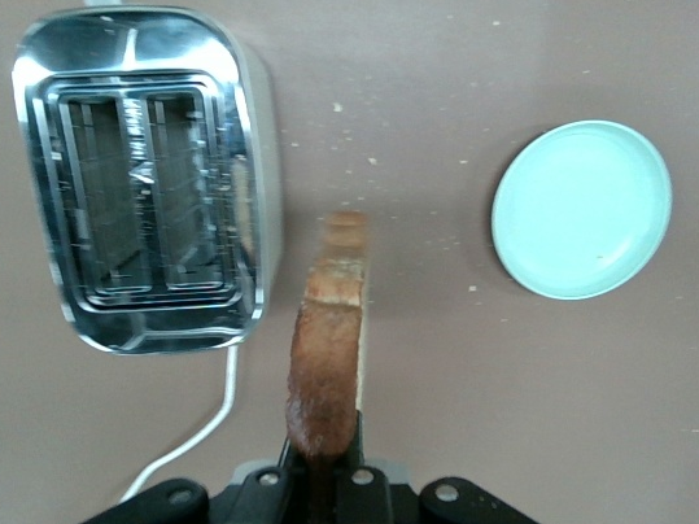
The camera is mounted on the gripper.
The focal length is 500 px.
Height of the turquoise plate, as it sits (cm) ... 1.8
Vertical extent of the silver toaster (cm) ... 18.6
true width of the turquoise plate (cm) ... 19.9
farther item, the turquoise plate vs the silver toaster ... turquoise plate
